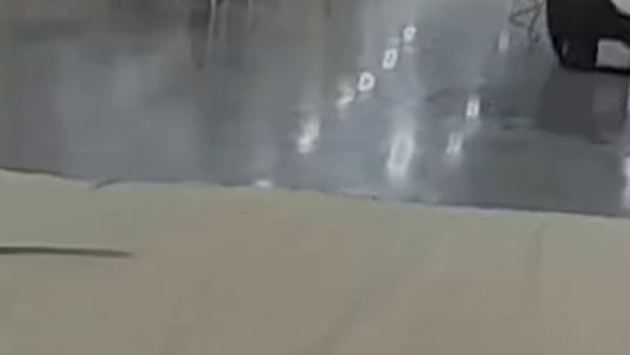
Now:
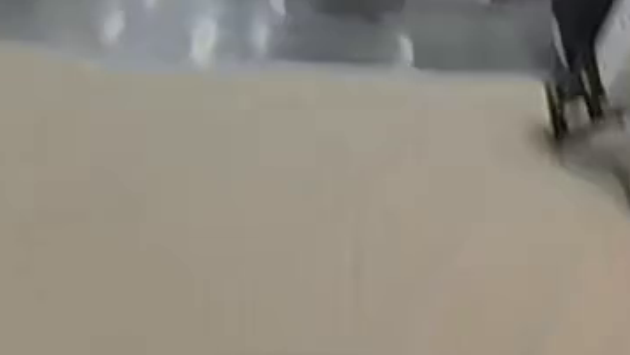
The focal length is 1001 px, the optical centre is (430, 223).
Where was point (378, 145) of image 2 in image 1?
out of view
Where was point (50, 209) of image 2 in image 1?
out of view
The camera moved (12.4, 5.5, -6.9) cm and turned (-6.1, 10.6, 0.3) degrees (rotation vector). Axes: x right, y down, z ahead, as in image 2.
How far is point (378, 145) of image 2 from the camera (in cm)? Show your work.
Same point in image 1: out of view, so can't triangulate
Depth ≈ 86.4 cm
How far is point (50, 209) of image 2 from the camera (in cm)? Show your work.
Same point in image 1: out of view, so can't triangulate
Depth ≈ 67.8 cm
